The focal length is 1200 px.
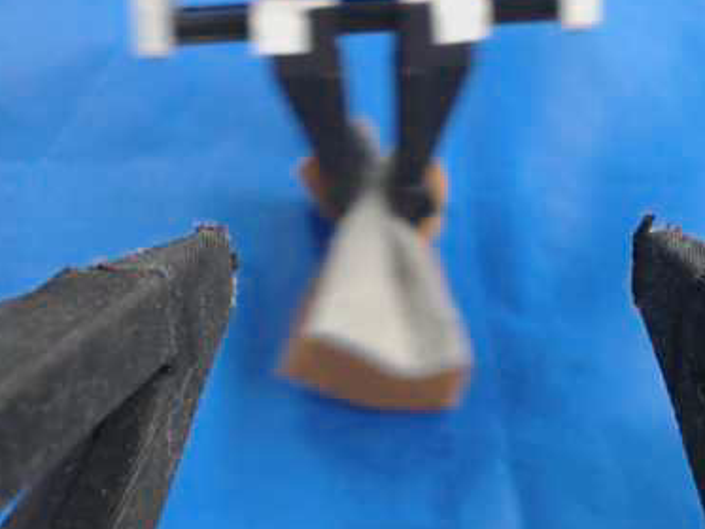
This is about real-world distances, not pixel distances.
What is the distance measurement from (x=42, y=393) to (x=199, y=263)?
1.80 inches

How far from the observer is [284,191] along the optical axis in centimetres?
45.0

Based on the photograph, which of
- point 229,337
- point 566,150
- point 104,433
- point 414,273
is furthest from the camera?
point 566,150

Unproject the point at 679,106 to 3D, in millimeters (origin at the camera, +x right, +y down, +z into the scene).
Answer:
(135, -65, 488)

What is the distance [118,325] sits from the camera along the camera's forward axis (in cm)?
12.5

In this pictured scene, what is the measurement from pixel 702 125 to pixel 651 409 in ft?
0.45

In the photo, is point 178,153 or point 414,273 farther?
point 178,153

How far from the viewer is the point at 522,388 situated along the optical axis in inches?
16.04

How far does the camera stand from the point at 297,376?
380 millimetres

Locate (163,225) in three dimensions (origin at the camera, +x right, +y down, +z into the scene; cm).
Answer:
(-6.8, -1.4, 43.9)

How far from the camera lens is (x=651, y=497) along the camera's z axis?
1.270ft

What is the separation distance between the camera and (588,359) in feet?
1.36

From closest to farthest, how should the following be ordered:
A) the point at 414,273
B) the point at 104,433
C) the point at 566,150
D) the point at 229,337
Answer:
the point at 104,433 → the point at 414,273 → the point at 229,337 → the point at 566,150

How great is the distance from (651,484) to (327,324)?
0.12 metres

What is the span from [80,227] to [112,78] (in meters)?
0.07

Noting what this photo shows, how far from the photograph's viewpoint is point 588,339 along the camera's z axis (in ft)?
1.38

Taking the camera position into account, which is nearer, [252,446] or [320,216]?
[252,446]

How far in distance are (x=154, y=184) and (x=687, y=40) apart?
23.7cm

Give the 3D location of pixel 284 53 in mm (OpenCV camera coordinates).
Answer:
(-19, -57, 327)

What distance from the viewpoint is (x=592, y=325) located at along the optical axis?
42.3 cm

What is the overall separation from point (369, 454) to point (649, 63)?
21.9 cm

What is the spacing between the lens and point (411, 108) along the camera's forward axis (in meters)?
0.35

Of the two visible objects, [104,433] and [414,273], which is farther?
[414,273]
